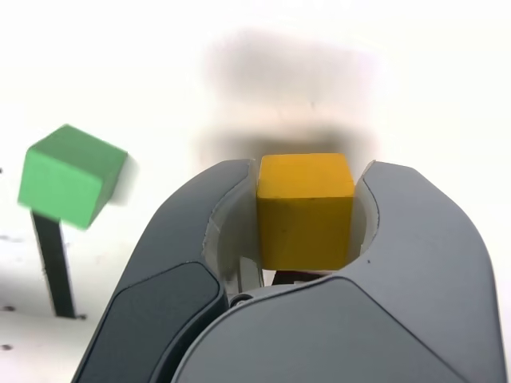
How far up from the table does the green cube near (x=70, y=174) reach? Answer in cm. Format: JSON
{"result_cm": 4.0}
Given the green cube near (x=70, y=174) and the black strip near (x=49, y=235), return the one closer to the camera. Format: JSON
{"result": "green cube"}
